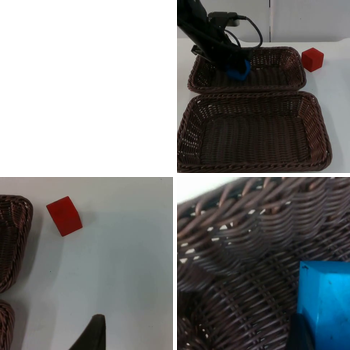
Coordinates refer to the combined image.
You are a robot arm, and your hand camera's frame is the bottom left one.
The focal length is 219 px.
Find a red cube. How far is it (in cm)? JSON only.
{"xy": [64, 216], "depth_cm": 42.3}
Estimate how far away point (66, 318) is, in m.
0.396
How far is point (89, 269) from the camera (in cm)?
43.1
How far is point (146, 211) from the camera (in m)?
0.483
